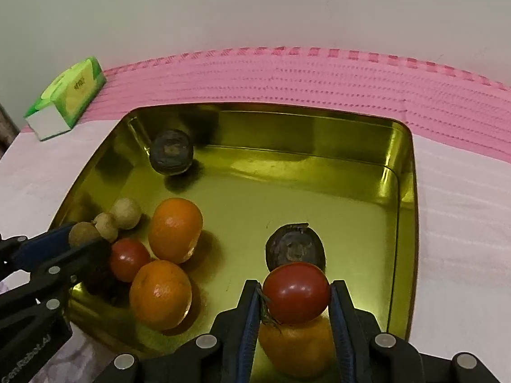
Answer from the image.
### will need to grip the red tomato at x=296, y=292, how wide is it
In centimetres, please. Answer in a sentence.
Side to side, the width of the red tomato at x=296, y=292 is about 2.7 cm.

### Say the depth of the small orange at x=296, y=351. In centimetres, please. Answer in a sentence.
Looking through the camera, the small orange at x=296, y=351 is about 11.9 cm away.

